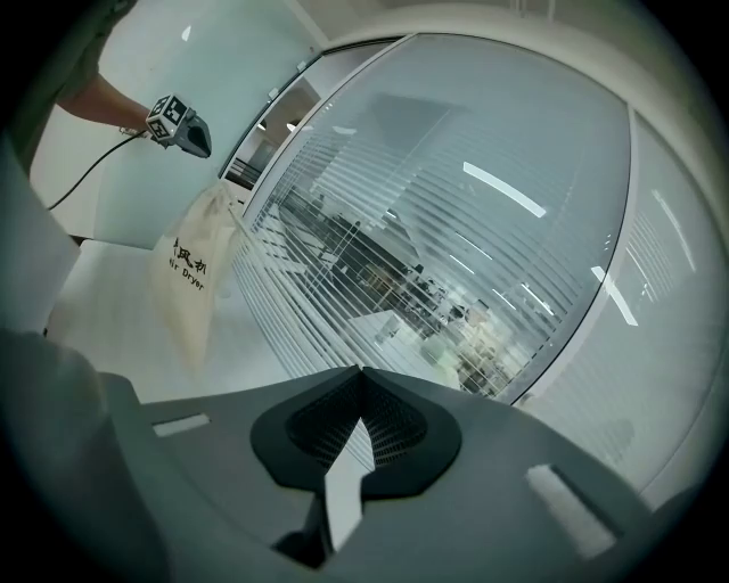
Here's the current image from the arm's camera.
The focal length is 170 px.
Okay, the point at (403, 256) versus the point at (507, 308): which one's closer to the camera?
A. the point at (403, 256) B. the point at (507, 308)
B

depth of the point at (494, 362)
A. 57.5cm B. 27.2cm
B

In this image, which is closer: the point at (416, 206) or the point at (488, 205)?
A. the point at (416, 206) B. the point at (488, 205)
B

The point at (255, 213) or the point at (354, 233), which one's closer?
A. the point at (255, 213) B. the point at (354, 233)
B

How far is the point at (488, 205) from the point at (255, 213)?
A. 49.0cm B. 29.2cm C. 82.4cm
C

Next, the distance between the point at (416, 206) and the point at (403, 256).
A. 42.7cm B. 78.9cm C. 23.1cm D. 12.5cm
D

